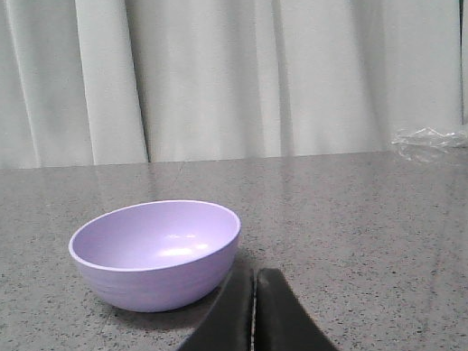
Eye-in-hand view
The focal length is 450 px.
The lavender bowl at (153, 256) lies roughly 302mm from the fingertips.
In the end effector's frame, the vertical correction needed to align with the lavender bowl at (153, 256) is 131mm down.
